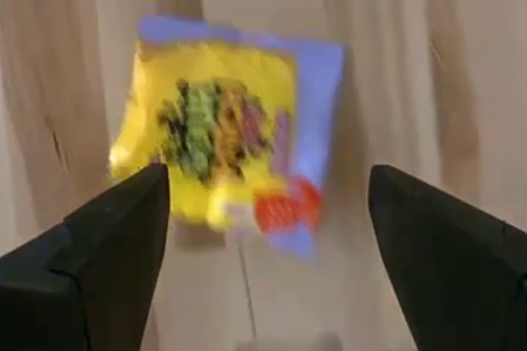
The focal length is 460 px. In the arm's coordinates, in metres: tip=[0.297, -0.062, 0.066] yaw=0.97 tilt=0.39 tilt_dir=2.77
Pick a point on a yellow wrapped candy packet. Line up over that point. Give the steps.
Yellow wrapped candy packet: pixel (223, 139)
Spot straight below the gripper: (276, 164)
Offset right in the image ≈ -0.020 m
Offset up in the image ≈ 0.009 m
Image right, in the arm's axes = (cos(yaw), sin(yaw)) = (cos(0.97), sin(0.97)) = (0.565, 0.825)
Image up, in the arm's axes = (-sin(yaw), cos(yaw)) = (-0.825, 0.565)
Move = offset right · image right + offset up · image up = -0.020 · (0.565, 0.825) + 0.009 · (-0.825, 0.565) = (-0.019, -0.011) m
Target = tip + move = (0.297, -0.062) + (-0.019, -0.011) = (0.278, -0.073) m
Length of the move = √((-0.019)² + (-0.011)²) = 0.022 m
Lined up before moving (within 0.02 m)? 0.022 ≥ 0.02, so no
